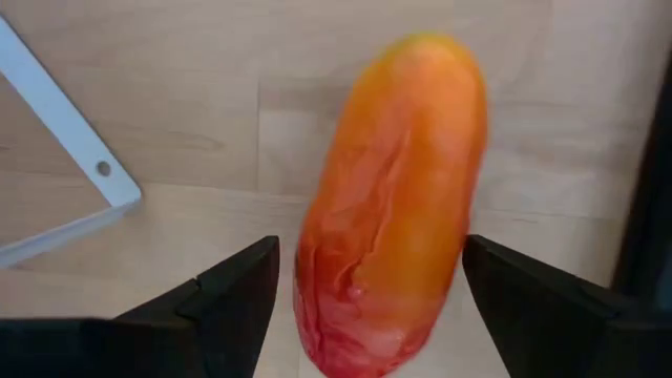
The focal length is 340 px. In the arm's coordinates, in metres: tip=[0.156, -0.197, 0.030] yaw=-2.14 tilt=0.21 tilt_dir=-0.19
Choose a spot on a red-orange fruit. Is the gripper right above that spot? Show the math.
Red-orange fruit: pixel (394, 200)
Going straight down, the gripper lands at: (370, 248)
Gap right in the image ≈ 0.006 m
Gap up in the image ≈ 0.018 m
Image right, in the arm's axes = (cos(yaw), sin(yaw)) = (cos(-2.14), sin(-2.14)) = (-0.539, -0.842)
Image up, in the arm's axes = (-sin(yaw), cos(yaw)) = (0.842, -0.539)
Move = gap right * image right + gap up * image up = 0.006 * (-0.539, -0.842) + 0.018 * (0.842, -0.539) = (0.012, -0.015) m
New position = tip + move = (0.156, -0.197) + (0.012, -0.015) = (0.168, -0.212) m
Distance to move = sqrt(0.012^2 + (-0.015)^2) = 0.019 m
Lined up (within 0.02 m)? 0.019 < 0.02, so yes
